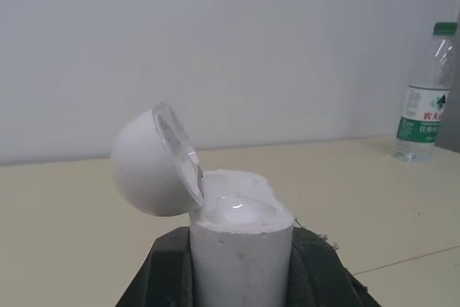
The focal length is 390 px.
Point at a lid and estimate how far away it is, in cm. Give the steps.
Pixel: (157, 171)
Opposite edges: (132, 121), (178, 214)
Span in pixels = √((178 − 132)² + (214 − 121)²) = 104 px
Physical span ≈ 2.0 cm
Distance from the camera = focal length × physical span ÷ span in pixels = 390 × 2.0 ÷ 104 = 7.5 cm
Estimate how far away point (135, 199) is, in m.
0.076
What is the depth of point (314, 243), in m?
0.078
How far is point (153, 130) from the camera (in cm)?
6.9
